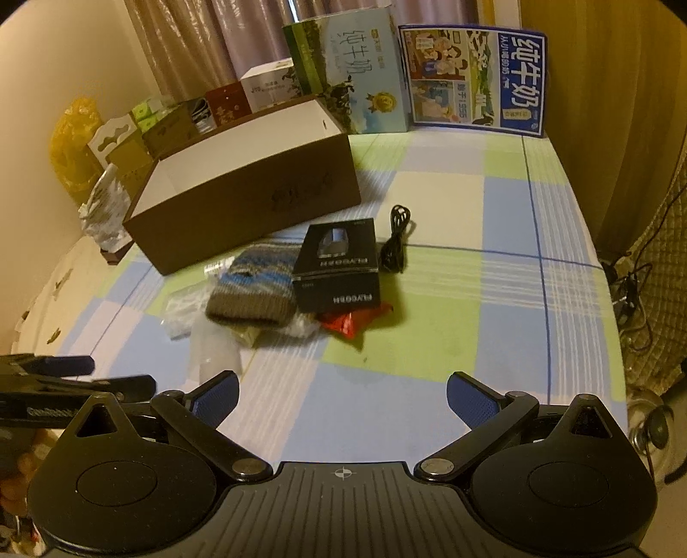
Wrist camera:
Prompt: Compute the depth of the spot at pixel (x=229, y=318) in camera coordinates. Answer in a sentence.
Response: From the lens, the spot at pixel (x=229, y=318) is about 31.5 cm away.

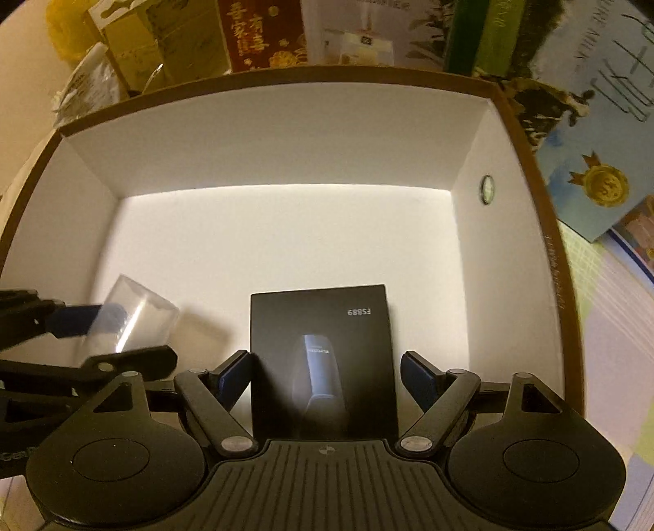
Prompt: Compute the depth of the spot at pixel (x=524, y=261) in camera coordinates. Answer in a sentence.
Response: From the lens, the spot at pixel (x=524, y=261) is about 13.1 cm away.

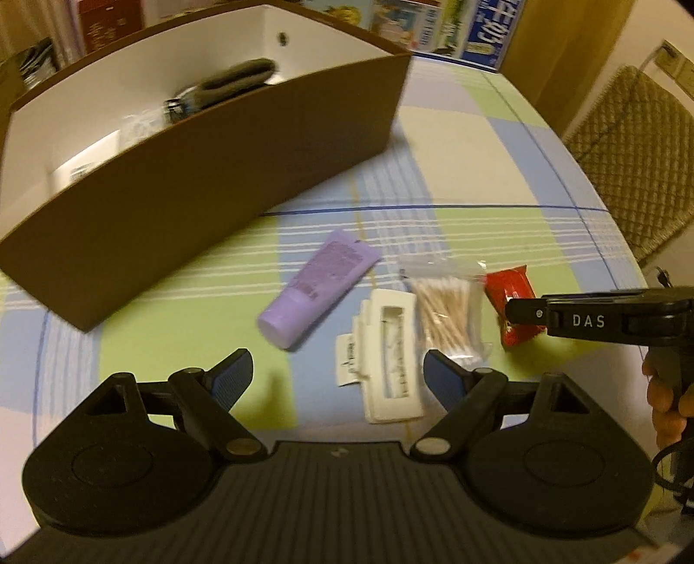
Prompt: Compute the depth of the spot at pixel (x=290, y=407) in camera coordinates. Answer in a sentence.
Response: From the lens, the spot at pixel (x=290, y=407) is about 19.6 cm away.

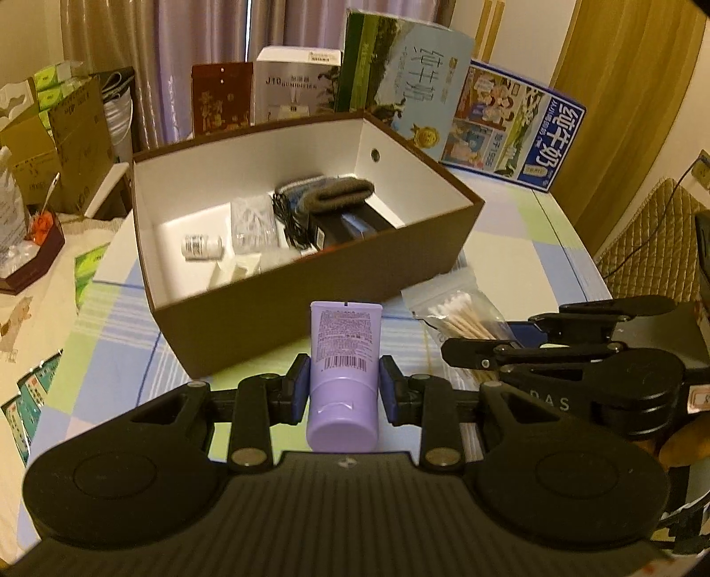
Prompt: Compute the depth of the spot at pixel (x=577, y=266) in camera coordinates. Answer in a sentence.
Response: From the lens, the spot at pixel (x=577, y=266) is about 48.6 cm away.

